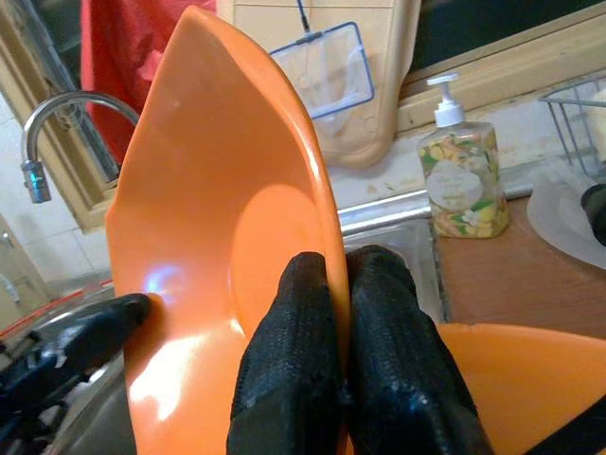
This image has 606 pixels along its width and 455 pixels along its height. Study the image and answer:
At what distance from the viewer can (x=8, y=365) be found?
0.204 meters

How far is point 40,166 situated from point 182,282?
40.9 centimetres

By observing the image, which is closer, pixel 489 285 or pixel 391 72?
pixel 489 285

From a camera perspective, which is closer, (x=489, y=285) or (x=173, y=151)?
(x=173, y=151)

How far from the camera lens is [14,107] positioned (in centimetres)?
71.2

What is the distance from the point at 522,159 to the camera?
494 mm

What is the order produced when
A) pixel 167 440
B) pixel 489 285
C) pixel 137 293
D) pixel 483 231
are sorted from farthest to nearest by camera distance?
pixel 483 231, pixel 489 285, pixel 137 293, pixel 167 440

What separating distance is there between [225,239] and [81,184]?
26.20 inches

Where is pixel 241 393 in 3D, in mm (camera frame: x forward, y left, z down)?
(60, 10, 27)

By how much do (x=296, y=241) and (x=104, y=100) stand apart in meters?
0.530

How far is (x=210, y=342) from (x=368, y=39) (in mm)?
440

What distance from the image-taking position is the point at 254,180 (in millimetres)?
187

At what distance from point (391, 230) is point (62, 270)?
2.411 ft

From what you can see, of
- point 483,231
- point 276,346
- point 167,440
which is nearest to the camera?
point 276,346

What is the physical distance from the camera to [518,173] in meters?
0.486

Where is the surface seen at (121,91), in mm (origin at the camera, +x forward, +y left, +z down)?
(642, 307, -225)

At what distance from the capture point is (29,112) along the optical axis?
0.709 m

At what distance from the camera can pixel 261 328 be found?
68 mm

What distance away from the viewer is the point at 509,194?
1.561 feet

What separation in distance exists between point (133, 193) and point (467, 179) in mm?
329

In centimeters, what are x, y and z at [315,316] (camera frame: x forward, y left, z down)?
(6.7, -0.2, 1.6)

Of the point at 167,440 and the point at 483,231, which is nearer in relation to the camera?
the point at 167,440

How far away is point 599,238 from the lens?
0.980ft
